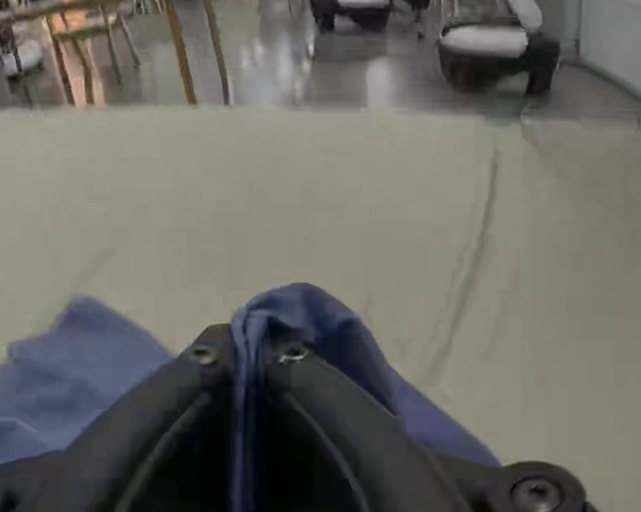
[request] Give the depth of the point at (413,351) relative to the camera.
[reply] 42.9 centimetres.
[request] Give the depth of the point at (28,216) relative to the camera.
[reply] 58.7 centimetres.
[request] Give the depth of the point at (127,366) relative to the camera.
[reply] 38.8 centimetres.
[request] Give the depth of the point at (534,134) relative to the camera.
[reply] 77.4 centimetres.
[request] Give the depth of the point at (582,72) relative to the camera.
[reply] 231.1 centimetres.
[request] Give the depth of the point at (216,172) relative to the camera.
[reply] 69.3 centimetres.
